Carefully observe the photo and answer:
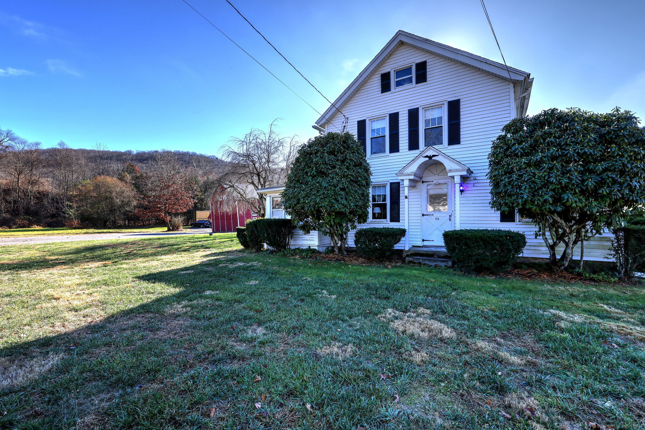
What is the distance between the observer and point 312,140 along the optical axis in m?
8.49

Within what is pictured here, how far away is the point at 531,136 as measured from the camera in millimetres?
5918

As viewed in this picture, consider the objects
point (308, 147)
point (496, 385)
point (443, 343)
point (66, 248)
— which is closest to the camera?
point (496, 385)

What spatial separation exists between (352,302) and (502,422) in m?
2.56

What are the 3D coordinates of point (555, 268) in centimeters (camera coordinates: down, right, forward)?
(130, 568, 629)

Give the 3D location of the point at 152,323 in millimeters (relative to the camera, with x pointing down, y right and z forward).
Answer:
(1443, -2257, 3426)

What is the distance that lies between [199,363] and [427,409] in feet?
6.55

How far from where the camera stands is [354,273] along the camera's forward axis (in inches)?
253

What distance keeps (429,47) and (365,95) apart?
256 cm

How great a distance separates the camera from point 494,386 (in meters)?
2.08

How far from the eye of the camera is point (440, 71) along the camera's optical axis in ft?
28.4

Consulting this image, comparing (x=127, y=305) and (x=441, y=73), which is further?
(x=441, y=73)

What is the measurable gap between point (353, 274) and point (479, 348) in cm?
369

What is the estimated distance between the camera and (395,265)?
24.6 feet

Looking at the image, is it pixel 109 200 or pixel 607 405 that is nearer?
pixel 607 405

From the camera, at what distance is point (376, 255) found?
25.6 ft

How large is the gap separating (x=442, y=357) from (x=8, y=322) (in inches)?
219

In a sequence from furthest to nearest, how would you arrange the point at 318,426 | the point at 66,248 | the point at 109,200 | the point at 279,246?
the point at 109,200 > the point at 66,248 > the point at 279,246 > the point at 318,426

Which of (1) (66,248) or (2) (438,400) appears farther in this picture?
(1) (66,248)

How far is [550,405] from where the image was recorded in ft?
6.10

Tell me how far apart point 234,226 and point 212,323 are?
85.0 feet

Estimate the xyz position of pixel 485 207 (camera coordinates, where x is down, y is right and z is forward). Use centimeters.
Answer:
(-24, 495, 781)

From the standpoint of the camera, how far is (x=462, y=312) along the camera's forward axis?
370 cm
